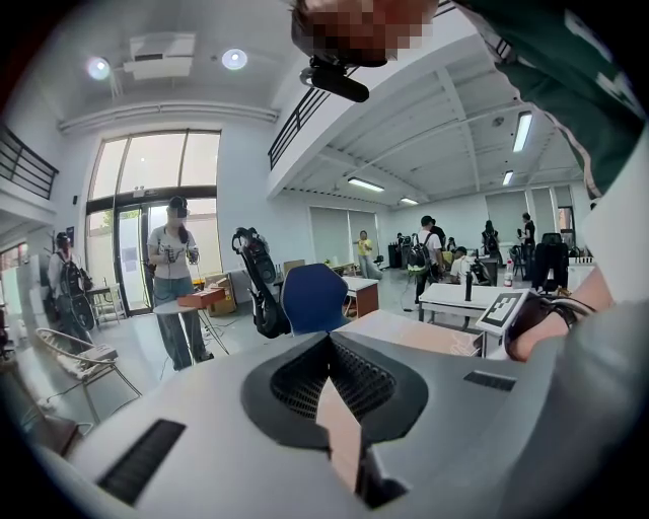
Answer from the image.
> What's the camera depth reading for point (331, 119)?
That's 140 cm.
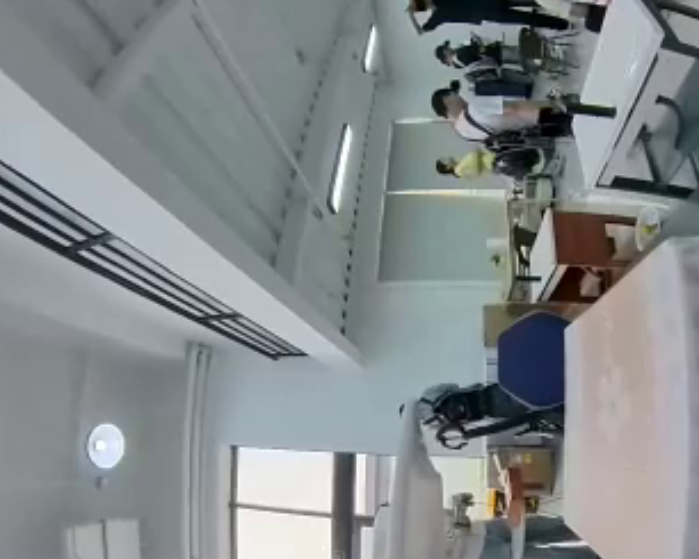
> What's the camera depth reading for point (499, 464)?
That's 295 cm.
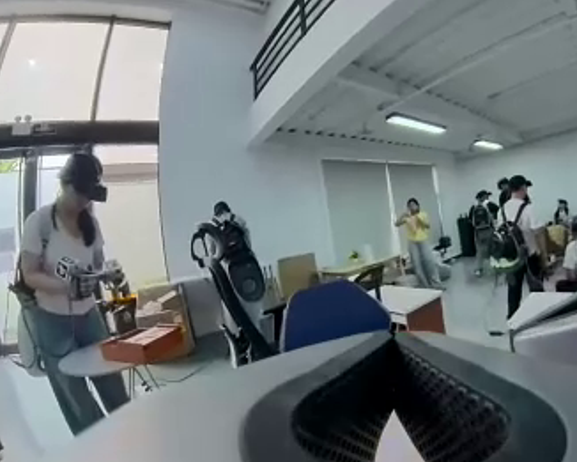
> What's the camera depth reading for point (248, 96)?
That's 378 cm.
